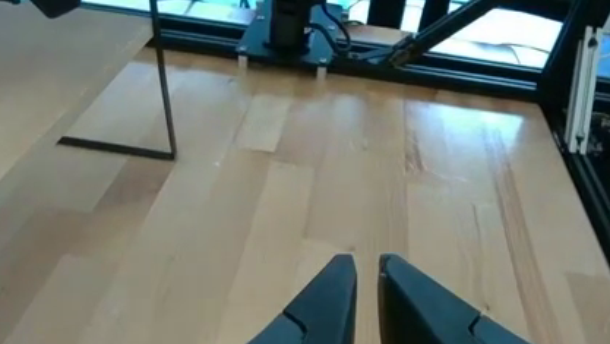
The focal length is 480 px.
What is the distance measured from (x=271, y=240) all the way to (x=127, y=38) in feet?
0.66

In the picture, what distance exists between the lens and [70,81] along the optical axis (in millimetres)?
318

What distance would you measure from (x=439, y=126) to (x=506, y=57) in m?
0.26

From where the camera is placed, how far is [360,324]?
14.38 inches

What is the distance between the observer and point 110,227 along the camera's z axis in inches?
16.60

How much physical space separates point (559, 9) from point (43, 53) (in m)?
0.83

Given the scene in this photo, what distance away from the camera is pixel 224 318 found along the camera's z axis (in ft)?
1.18

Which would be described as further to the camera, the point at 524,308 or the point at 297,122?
the point at 297,122

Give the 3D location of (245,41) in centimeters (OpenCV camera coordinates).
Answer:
(-8.2, -17.9, 66.3)

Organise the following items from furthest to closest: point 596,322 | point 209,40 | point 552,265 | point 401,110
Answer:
point 209,40, point 401,110, point 552,265, point 596,322

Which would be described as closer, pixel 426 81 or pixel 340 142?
pixel 340 142

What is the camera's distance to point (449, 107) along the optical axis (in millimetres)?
630

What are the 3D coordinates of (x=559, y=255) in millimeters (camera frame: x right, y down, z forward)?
(243, 79, 439)

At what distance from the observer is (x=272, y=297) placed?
0.38 m

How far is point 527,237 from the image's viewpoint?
0.46 m

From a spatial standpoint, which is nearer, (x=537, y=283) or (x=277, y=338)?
(x=277, y=338)

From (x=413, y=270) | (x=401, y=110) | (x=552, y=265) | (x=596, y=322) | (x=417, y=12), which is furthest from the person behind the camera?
(x=417, y=12)

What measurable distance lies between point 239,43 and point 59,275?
39.7 cm

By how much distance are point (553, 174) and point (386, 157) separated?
0.20m

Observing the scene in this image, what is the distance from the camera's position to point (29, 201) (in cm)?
43.8

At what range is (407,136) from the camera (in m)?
0.57

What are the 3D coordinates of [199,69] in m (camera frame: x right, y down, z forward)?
(-0.142, -0.138, 0.650)

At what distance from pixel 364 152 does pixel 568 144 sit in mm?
259
